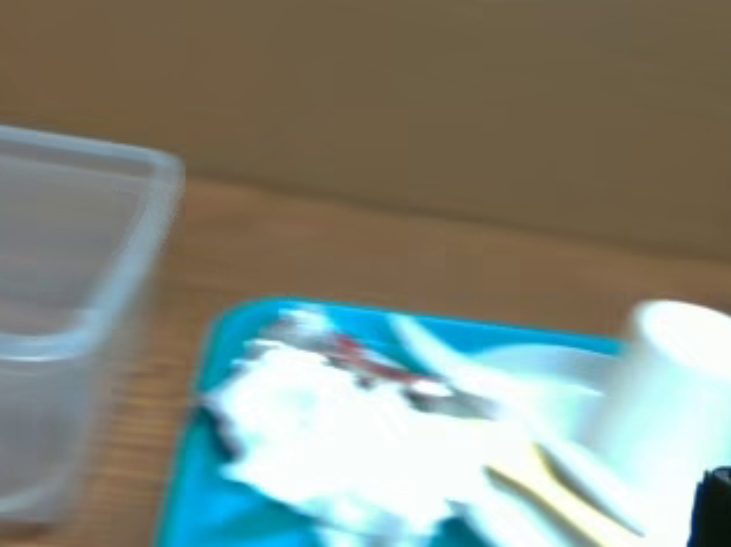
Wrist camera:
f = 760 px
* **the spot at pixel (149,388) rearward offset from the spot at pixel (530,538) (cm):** 5.1
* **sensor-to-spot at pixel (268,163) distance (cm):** 62.4
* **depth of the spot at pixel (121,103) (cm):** 60.0
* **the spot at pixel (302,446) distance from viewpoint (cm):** 32.6
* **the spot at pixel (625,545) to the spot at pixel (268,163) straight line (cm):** 41.1
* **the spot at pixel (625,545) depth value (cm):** 32.2
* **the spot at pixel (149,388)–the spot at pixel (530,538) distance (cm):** 19.8
